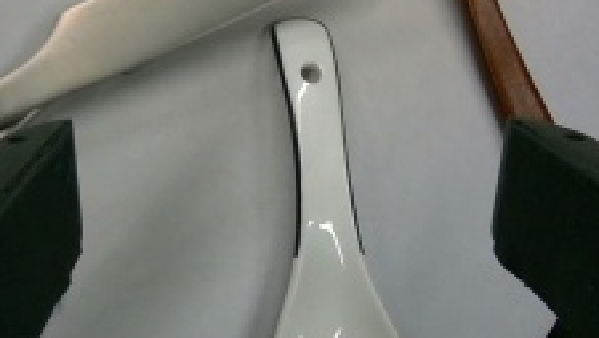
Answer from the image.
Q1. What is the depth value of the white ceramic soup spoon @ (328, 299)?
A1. 6.3 in

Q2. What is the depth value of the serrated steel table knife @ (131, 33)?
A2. 5.7 in

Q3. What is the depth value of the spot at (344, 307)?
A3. 6.3 in

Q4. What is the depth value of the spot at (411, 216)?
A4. 6.9 in

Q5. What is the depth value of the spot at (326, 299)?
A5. 6.3 in

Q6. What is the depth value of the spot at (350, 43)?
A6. 6.9 in

